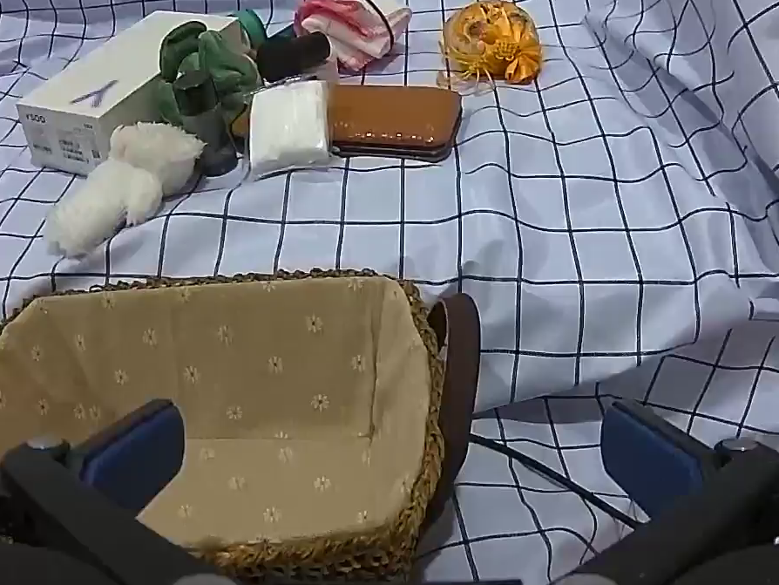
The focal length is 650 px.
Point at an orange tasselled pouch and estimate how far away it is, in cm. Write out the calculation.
Pixel: (491, 39)
Edges: (442, 41), (540, 41)
Size in the image = 540 − 442 = 98 px
True size ≈ 8.1 cm
Depth = focal length × true size ÷ size in the image = 650 × 8.1 ÷ 98 = 53.7 cm
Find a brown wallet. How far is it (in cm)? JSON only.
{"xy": [396, 118], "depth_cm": 43.3}
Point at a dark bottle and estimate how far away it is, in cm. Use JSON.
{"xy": [204, 118], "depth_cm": 40.2}
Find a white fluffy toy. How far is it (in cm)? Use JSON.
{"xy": [125, 183], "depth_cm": 37.9}
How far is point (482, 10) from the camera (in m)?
0.51
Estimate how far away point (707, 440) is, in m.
0.38
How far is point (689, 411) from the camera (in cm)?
38.5
